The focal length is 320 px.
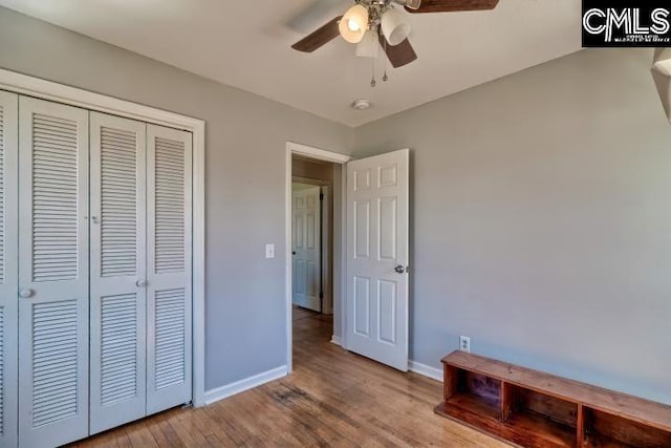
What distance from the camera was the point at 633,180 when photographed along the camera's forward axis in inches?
73.2

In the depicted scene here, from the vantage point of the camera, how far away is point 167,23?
1.78 metres

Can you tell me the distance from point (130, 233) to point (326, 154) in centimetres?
185

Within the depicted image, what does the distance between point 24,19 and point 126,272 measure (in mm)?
1476

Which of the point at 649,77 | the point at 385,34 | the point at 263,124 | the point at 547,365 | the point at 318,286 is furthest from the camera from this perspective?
the point at 318,286

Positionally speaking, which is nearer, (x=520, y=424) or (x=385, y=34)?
(x=385, y=34)

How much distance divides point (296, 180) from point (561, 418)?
3.68 m

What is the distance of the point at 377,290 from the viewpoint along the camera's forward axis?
3084 millimetres

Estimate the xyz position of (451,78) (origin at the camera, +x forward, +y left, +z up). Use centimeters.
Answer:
(239, -86, 109)

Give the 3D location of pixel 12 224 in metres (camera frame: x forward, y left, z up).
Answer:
(1.69, 1.71, 0.00)

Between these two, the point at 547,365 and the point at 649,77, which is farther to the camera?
the point at 547,365

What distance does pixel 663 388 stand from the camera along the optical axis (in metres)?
1.77

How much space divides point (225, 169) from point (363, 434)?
6.81ft

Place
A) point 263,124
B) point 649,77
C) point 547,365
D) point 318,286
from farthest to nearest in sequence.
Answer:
1. point 318,286
2. point 263,124
3. point 547,365
4. point 649,77

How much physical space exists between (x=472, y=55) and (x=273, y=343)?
8.72ft

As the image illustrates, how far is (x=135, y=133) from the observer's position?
82.0 inches

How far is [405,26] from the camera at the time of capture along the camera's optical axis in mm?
1340

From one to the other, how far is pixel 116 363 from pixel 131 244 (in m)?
0.74

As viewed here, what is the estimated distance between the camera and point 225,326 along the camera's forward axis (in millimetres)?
2486

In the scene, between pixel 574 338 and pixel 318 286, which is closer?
pixel 574 338

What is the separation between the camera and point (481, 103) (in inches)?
98.7

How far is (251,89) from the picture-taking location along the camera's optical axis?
260 centimetres

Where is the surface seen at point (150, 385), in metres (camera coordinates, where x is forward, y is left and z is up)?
(2.14, 1.23, -1.08)
